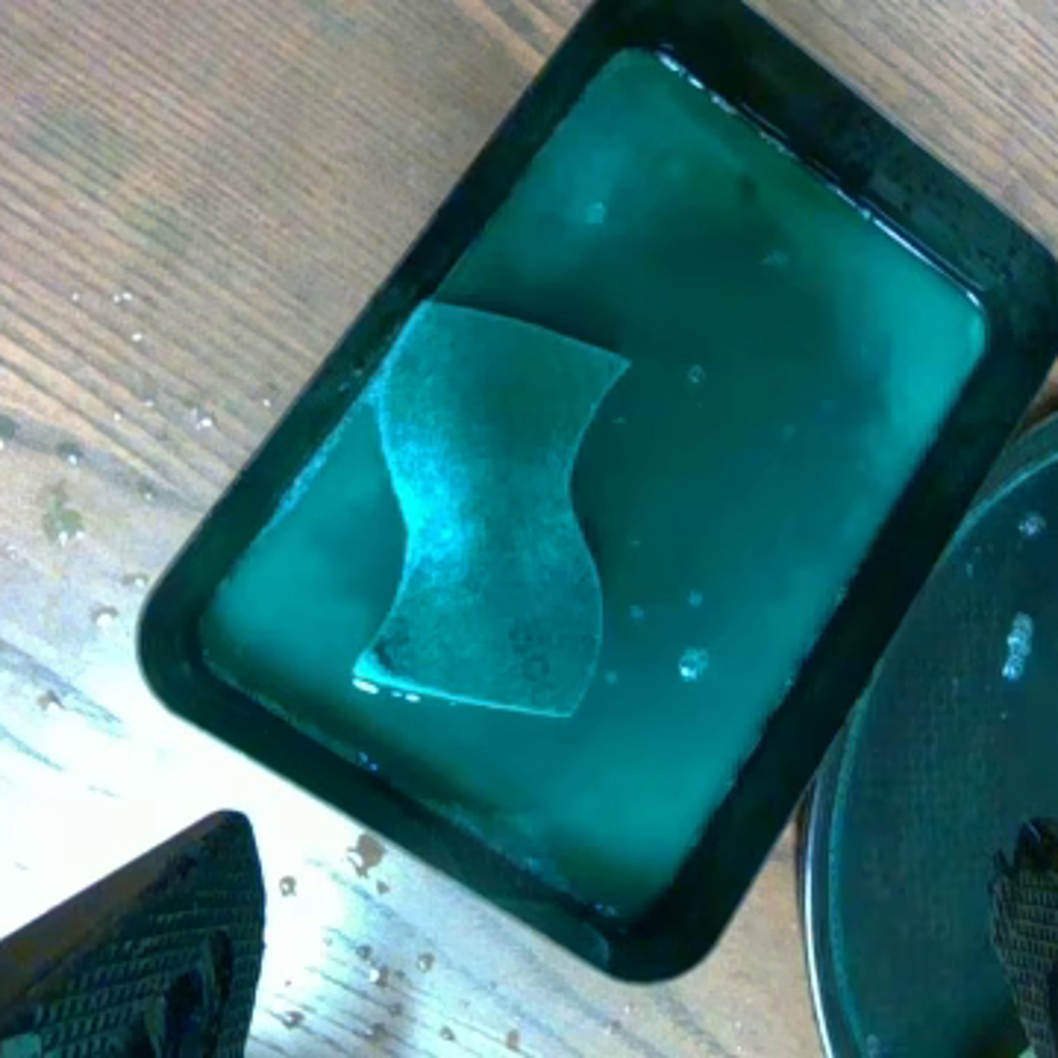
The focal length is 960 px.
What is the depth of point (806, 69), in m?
0.312
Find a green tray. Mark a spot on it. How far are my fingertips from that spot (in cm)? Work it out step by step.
Where the fingertips would meet: pixel (620, 868), depth ≈ 9.5 cm
Green tray: pixel (392, 800), depth ≈ 28.8 cm
Forward = object depth - fingertip depth = 28.8 - 9.5 = 19.3 cm
Right of the fingertips ≈ -7.1 cm
Down from the fingertips ≈ 4.8 cm
Distance = √(forward² + right² + down²) = √(19.3² + (-7.1)² + 4.8²) = 21.1 cm
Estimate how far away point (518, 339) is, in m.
0.313
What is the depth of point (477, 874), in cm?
28.2
